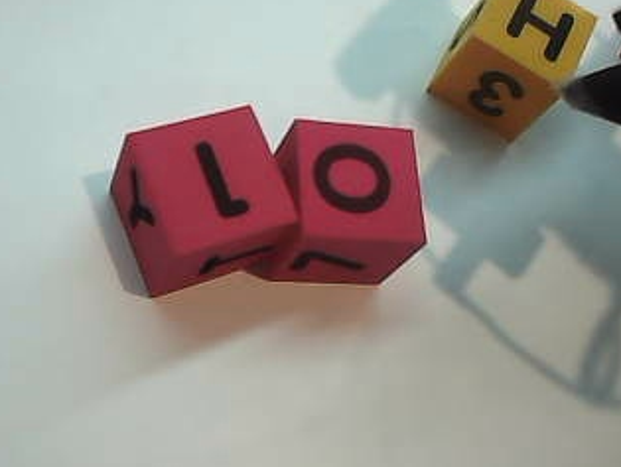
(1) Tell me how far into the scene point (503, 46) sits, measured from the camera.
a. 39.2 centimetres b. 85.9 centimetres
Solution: a
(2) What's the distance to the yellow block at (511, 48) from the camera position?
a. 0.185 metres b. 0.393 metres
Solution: b
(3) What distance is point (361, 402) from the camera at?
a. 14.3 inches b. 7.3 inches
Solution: a
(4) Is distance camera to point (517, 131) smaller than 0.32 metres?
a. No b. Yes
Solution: a
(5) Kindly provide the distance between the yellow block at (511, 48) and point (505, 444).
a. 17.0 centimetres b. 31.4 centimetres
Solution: a
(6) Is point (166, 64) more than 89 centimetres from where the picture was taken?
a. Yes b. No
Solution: b
